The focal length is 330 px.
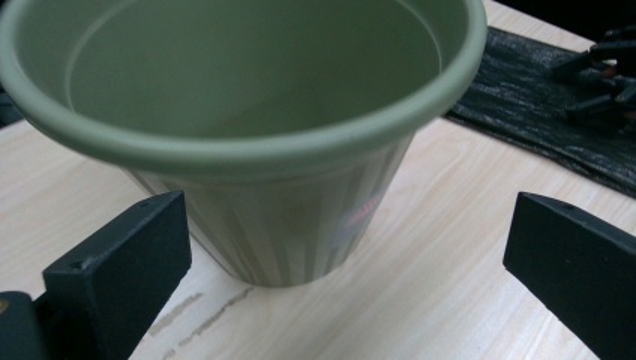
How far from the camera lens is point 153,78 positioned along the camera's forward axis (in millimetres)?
241

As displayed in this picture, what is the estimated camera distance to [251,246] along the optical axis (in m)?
0.18

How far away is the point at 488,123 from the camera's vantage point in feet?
1.25

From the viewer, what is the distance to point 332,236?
0.19 meters

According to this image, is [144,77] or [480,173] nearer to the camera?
[144,77]

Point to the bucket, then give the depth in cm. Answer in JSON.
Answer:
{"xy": [248, 113], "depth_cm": 31.6}

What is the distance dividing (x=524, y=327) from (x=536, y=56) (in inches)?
15.37

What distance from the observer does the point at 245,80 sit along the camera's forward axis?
297 millimetres

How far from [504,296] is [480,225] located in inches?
2.58

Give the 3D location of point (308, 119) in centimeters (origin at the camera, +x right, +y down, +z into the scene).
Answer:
(-1.0, -6.1, 32.5)

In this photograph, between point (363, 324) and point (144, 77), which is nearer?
point (144, 77)

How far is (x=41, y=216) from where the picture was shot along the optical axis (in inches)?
12.18

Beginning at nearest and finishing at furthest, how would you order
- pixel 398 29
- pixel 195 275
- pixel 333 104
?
pixel 398 29
pixel 195 275
pixel 333 104

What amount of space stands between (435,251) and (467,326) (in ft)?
0.21

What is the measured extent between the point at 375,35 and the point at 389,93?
44mm

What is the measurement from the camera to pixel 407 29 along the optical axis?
21.3 cm

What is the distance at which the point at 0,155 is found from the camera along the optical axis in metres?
0.35

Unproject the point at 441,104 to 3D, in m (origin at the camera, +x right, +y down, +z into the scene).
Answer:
(0.044, -0.027, 0.116)
